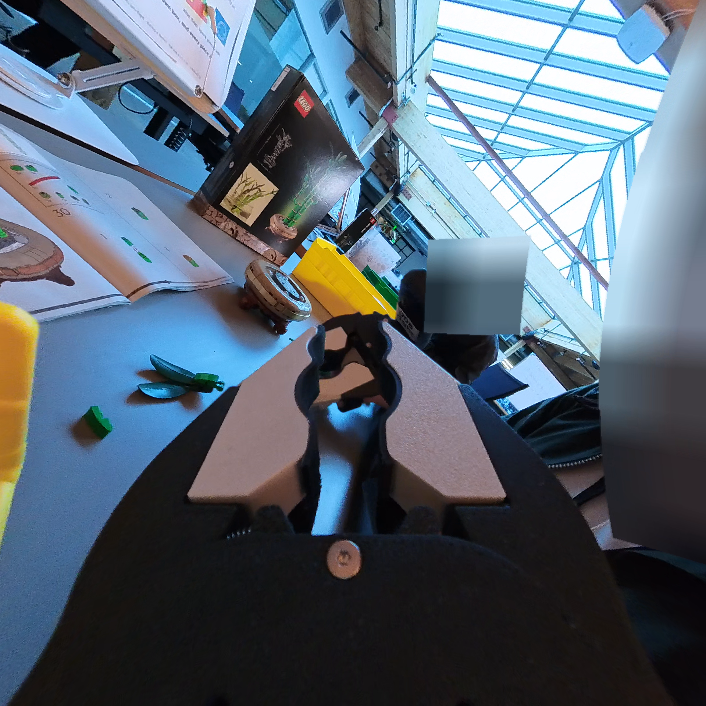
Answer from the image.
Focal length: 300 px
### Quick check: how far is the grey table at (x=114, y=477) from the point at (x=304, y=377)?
12.9 cm

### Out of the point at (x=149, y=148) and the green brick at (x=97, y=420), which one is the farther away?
the point at (x=149, y=148)

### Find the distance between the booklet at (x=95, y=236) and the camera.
24.0 cm

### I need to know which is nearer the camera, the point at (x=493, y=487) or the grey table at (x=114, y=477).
the point at (x=493, y=487)

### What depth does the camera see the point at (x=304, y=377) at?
9.9 cm

